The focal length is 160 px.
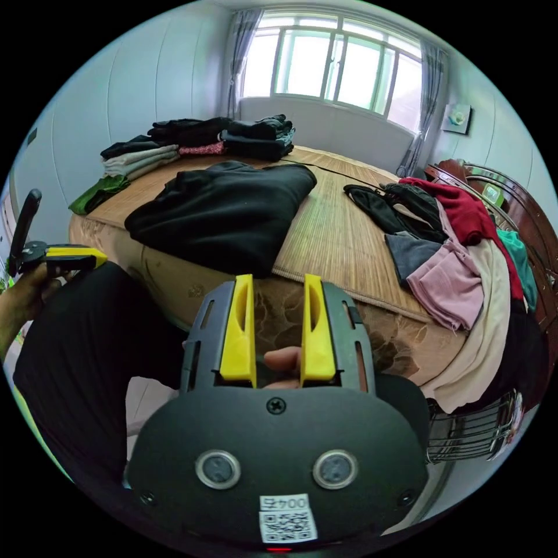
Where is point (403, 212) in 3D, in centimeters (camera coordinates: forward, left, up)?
(46.2, -45.3, 25.6)

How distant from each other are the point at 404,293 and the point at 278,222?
25.5cm

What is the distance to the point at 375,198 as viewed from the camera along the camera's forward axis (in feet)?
1.560

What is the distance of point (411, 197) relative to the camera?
1.443ft

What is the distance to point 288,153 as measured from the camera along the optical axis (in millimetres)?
909

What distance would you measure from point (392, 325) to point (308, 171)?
469 mm

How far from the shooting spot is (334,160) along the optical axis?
3.365ft

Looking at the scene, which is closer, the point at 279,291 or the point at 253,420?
the point at 253,420

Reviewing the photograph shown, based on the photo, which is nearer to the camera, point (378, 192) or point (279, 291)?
point (279, 291)

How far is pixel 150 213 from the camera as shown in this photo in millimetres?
244

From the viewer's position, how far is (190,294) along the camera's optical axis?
271mm

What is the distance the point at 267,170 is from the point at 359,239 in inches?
12.47

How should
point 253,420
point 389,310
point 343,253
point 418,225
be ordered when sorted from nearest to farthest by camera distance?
point 253,420
point 389,310
point 343,253
point 418,225

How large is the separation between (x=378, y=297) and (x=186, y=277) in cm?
32.4

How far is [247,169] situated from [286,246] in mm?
277

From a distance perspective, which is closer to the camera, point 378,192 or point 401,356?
point 401,356

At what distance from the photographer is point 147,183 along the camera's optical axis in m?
0.472

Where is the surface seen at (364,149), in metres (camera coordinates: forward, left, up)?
(1.613, -1.175, 1.831)

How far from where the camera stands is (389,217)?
0.410m

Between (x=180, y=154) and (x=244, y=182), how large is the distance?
3.203 ft

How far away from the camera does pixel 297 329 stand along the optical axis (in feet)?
0.816

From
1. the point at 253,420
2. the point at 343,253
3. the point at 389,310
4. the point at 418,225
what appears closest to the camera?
the point at 253,420

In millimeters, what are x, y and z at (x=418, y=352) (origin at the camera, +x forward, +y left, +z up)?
(217, -257, -131)
